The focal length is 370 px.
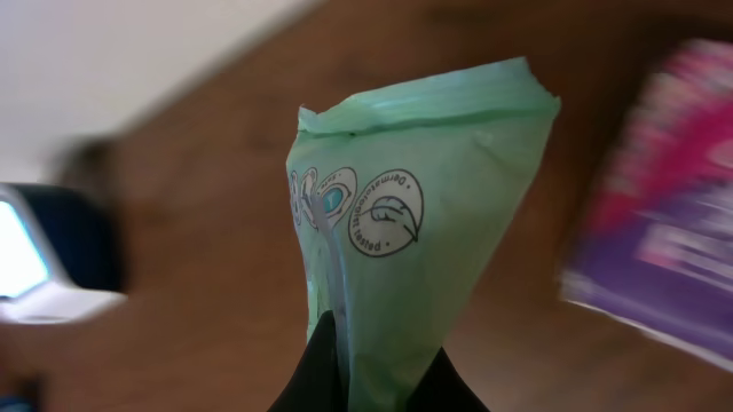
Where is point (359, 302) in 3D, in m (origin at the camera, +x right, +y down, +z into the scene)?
(-0.001, 0.018, 0.069)

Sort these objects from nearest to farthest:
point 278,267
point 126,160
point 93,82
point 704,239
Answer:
point 704,239, point 278,267, point 93,82, point 126,160

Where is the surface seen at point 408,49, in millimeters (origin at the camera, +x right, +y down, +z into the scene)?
(32, -111, 266)

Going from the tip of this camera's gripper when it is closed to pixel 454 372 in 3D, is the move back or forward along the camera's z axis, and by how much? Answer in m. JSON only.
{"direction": "back", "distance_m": 0.033}

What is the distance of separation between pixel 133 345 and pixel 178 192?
5.84 inches

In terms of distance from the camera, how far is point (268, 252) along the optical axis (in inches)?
11.58

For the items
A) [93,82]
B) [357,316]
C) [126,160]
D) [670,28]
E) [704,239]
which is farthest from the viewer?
[126,160]

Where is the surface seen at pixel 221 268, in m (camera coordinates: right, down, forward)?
(-0.119, 0.054, 0.311)

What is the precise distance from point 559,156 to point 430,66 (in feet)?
0.34

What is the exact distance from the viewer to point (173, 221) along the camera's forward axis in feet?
1.12

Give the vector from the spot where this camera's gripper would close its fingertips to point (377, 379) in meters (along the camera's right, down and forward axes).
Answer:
(0.003, -0.005, -0.031)

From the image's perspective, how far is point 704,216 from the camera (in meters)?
0.15

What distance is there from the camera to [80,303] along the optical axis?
1.076ft

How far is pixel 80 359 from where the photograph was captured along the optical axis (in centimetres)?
37.0

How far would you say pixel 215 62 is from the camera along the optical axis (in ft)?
1.11

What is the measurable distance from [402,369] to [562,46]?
234 millimetres

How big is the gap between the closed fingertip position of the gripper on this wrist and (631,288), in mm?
132

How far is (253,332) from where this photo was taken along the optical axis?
29.1 centimetres

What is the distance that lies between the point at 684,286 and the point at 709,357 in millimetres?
29

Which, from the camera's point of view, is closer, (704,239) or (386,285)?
(386,285)

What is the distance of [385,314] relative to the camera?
6.8 centimetres

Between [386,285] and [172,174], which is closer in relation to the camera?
[386,285]

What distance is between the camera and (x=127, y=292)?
353mm

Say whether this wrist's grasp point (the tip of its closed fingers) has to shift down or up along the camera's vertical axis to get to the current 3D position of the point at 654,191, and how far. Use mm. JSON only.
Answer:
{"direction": "up", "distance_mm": 40}

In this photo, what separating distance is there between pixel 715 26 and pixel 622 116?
0.06 meters

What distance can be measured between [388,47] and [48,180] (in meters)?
0.42

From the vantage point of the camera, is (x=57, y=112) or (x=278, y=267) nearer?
(x=278, y=267)
